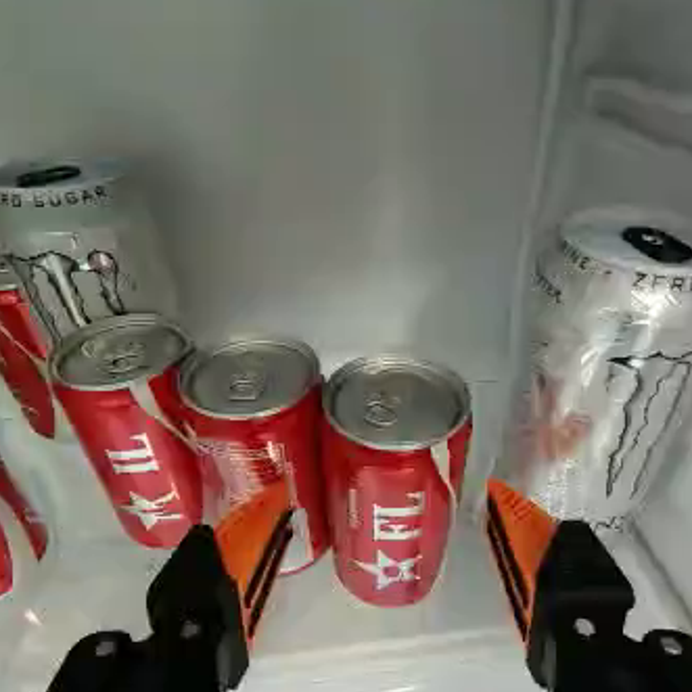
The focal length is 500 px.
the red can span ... 10.7 centimeters
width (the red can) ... 4.9 centimeters
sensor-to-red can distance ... 17.0 centimeters
